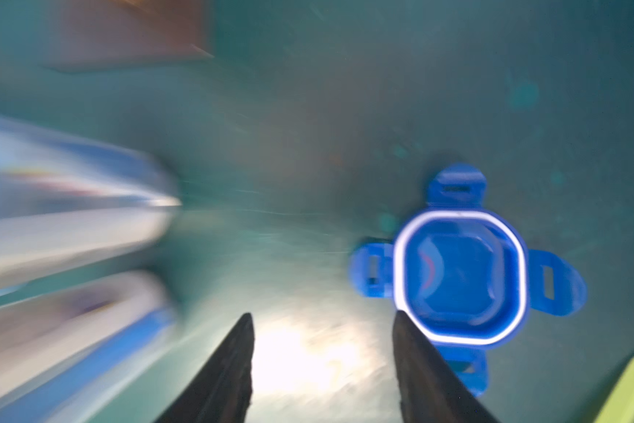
The Euclidean distance from the gripper fingertips to the lid is 0.12 m.
